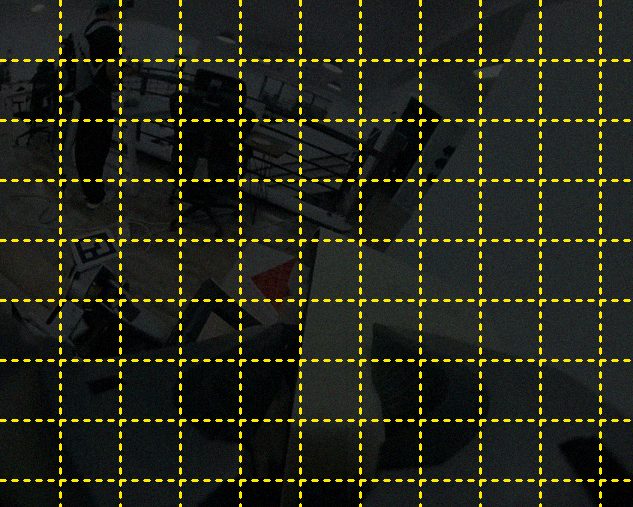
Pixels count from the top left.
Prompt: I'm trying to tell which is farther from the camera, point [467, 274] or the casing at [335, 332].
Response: It's point [467, 274].

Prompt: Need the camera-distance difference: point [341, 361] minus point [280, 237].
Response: -65.6 inches.

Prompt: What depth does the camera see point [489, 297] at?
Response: The camera is 15.8 inches from point [489, 297].

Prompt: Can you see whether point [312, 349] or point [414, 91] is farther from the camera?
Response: Point [414, 91] is more distant.

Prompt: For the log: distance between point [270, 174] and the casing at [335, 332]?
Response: 93.9 inches

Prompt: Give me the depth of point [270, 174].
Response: Depth: 86.7 inches.

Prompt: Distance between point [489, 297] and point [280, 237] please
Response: 62.7 inches

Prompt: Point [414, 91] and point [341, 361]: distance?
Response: About 177.1 inches, straight-line.

